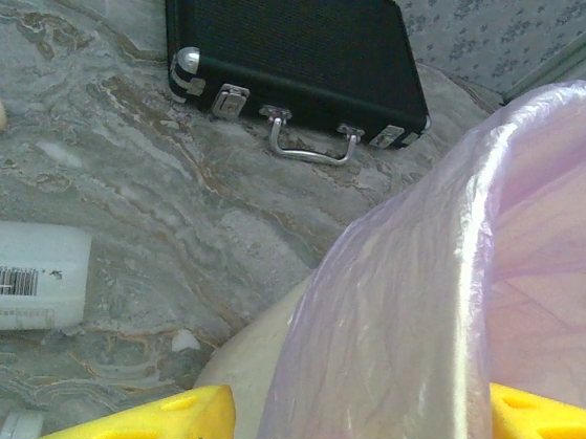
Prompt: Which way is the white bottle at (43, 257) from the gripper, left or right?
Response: left

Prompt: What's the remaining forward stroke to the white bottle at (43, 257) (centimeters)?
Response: 14

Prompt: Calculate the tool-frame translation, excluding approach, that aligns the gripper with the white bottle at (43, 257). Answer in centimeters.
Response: 18 left / 3 down

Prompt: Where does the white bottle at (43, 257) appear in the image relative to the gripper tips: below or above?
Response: above

